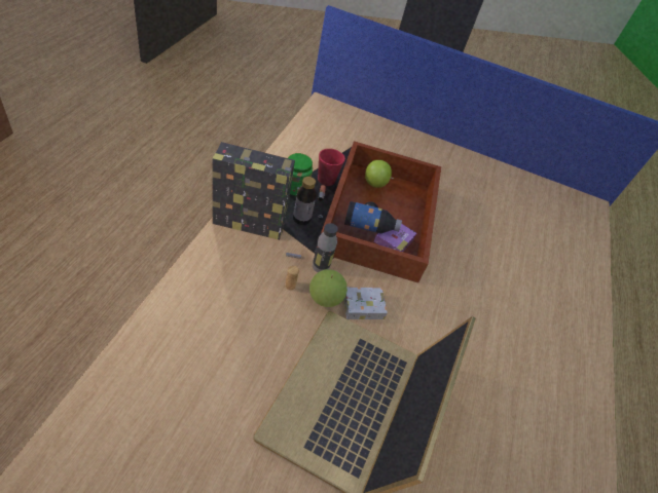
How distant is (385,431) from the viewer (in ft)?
3.097

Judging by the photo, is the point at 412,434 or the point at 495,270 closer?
the point at 412,434

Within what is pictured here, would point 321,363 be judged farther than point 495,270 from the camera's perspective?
No

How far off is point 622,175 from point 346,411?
3.741 feet

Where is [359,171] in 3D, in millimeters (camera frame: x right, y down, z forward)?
(88, -220, 1451)

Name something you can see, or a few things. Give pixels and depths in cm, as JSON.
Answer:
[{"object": "box", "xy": [251, 190], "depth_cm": 111.9}, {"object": "bottle", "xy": [304, 201], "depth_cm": 121.2}]

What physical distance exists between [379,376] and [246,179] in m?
0.509

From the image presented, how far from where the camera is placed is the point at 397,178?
146.0cm

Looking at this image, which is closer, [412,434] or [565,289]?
[412,434]

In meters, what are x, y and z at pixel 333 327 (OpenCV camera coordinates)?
(0.010, 0.174, 1.076)

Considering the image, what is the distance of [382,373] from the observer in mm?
1024

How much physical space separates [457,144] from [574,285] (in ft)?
1.928

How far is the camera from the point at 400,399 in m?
0.987

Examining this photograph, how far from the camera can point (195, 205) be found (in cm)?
226.2

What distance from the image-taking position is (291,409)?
3.086 feet

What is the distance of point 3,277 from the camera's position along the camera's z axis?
6.087ft

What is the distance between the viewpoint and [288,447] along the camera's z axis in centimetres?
89.4

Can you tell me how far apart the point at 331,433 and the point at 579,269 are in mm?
845
